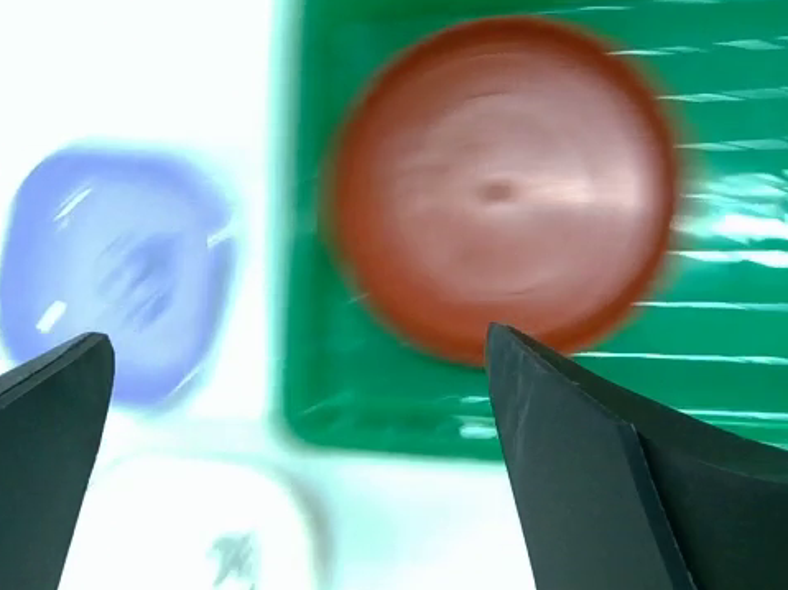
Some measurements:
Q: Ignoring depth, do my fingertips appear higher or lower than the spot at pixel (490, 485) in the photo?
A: higher
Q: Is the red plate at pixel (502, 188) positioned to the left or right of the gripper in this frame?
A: right
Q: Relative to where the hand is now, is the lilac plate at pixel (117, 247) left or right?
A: left
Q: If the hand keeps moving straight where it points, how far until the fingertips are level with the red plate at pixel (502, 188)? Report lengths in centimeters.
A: 15.6 cm
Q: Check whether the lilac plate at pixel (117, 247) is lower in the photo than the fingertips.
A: no
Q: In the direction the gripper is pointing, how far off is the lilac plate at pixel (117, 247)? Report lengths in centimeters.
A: 18.2 cm
